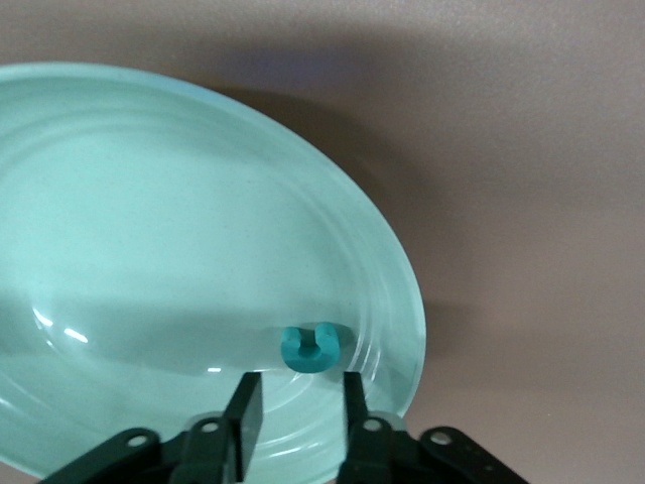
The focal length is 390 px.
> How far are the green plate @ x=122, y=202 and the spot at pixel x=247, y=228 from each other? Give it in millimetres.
approx. 44 millimetres
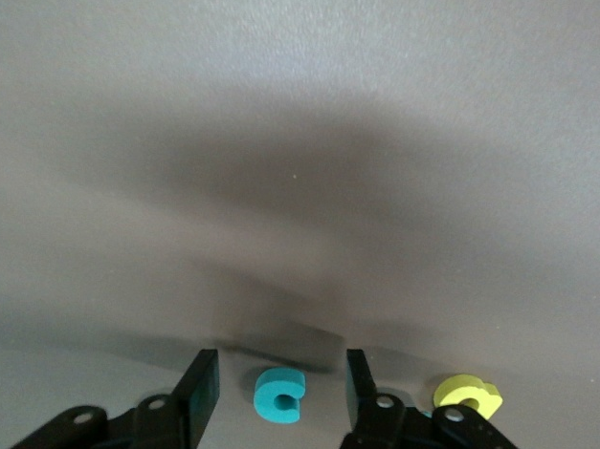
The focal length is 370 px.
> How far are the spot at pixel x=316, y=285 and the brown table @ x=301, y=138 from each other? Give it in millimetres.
approx. 57 millimetres
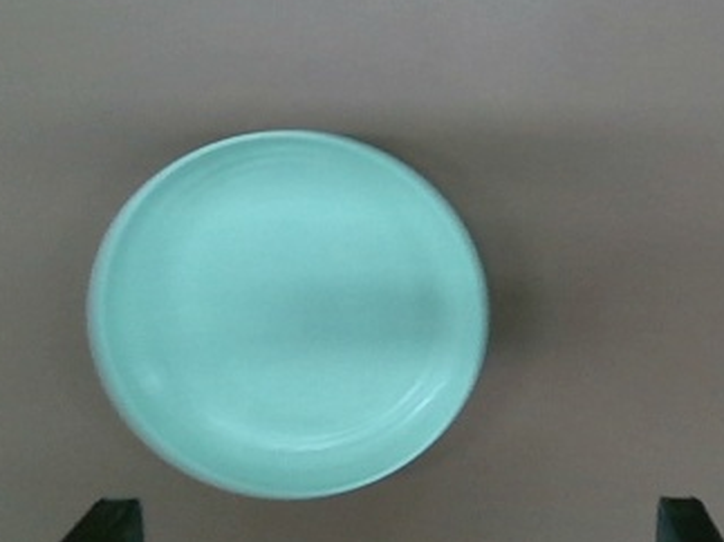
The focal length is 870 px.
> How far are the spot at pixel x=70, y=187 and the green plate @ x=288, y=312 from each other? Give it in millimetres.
approx. 129 millimetres
